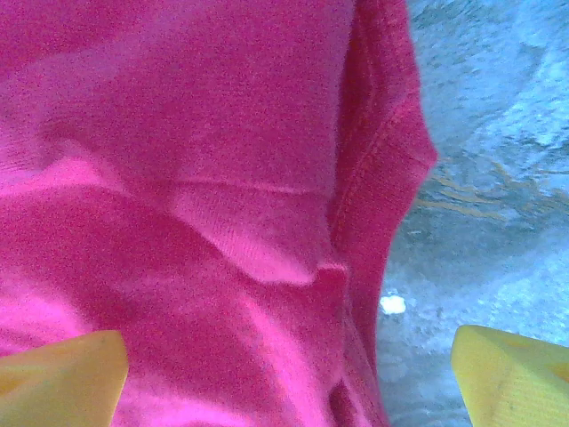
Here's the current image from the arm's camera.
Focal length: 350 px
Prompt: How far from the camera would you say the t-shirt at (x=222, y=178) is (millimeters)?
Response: 79 millimeters

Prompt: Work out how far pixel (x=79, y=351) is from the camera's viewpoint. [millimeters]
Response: 78 millimeters

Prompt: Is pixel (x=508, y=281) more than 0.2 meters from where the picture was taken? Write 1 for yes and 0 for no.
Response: 0

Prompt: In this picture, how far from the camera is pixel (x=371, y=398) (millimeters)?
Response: 110 millimeters

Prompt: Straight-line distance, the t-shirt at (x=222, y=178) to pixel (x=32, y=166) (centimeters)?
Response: 5.0 centimeters

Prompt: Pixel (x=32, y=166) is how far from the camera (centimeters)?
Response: 8.7 centimeters

